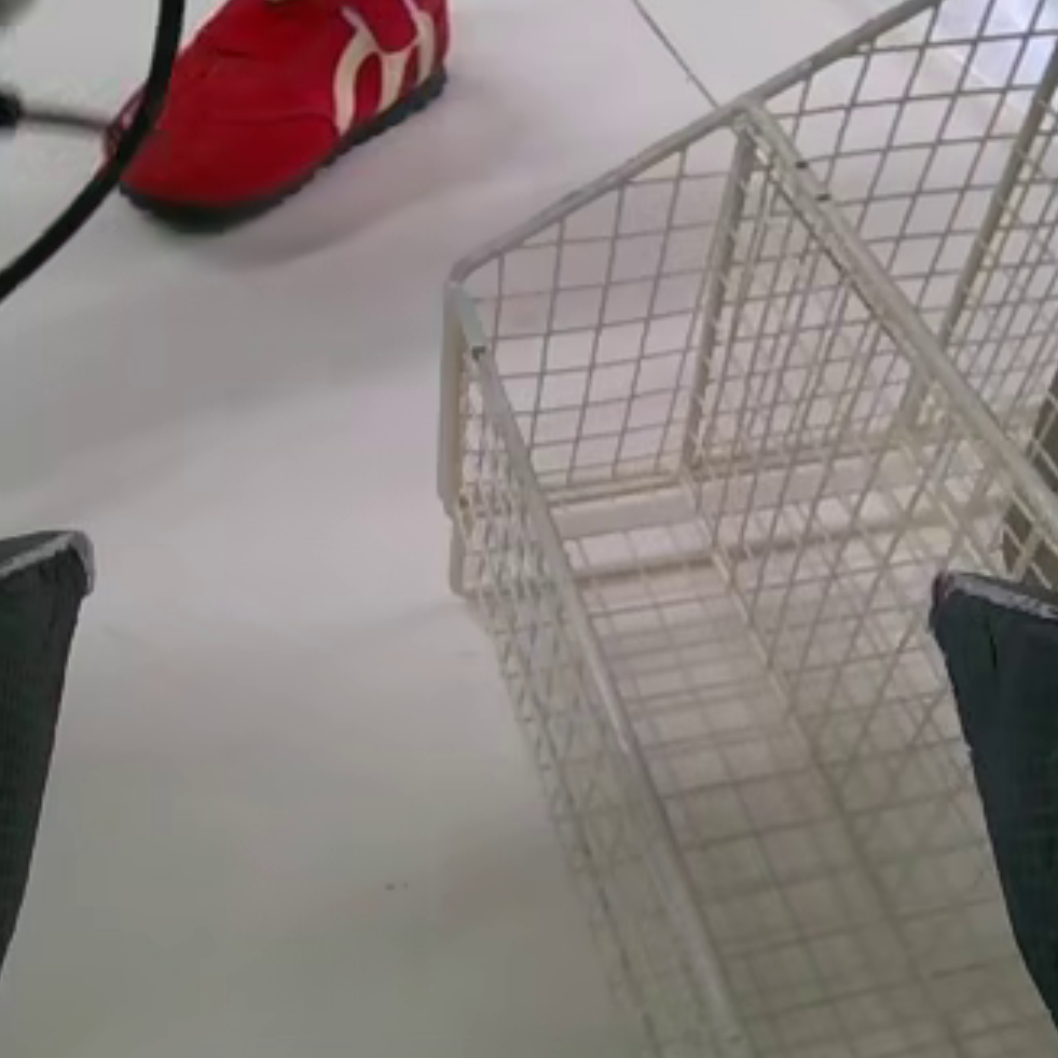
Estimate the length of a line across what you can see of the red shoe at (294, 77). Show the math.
True size ≈ 6.8 cm
Edges: (225, 8), (357, 141)
Size in the image = sqrt((357 - 225)^2 + (141 - 8)^2) = 187 px
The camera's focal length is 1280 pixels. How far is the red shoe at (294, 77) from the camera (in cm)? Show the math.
Distance from the camera = focal length * true size / size in the image = 1280 * 6.8 / 187 = 46.5 cm
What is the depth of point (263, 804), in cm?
29.8
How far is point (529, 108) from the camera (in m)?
0.523
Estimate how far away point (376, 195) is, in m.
0.479
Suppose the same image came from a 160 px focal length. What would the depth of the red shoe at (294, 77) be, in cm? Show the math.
Distance from the camera = focal length * true size / size in the image = 160 * 6.8 / 187 = 5.8 cm
